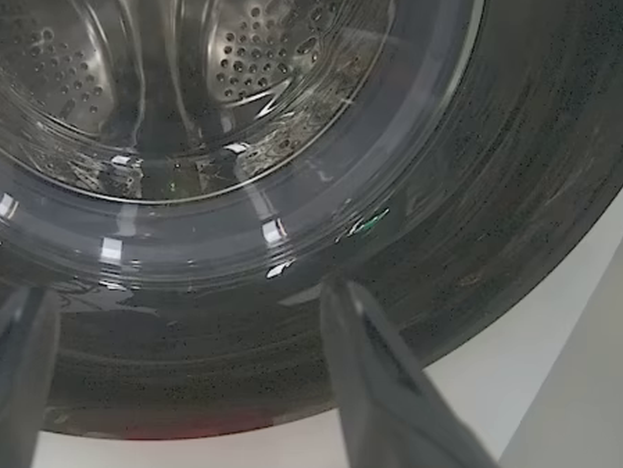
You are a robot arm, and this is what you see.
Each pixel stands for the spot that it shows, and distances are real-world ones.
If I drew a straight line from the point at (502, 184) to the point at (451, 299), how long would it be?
7 cm or so.
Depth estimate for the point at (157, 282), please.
Approximately 40 cm.
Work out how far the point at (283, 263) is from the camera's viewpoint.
The point at (283, 263) sits about 41 cm away.
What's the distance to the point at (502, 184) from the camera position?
Looks like 40 cm.
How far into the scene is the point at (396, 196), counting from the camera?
Maybe 41 cm.
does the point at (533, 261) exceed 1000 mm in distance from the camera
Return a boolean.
false
